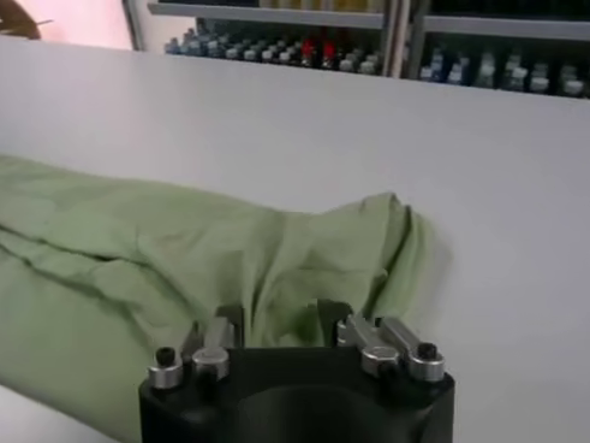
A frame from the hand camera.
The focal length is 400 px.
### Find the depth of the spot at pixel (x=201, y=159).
42.7 cm

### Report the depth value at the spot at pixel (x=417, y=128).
46.8 cm

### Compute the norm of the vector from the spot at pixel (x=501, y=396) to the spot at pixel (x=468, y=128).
32.4 cm

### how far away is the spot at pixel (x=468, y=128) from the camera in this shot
46.5 cm

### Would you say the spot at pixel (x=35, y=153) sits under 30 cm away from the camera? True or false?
false

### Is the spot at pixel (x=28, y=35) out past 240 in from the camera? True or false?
false

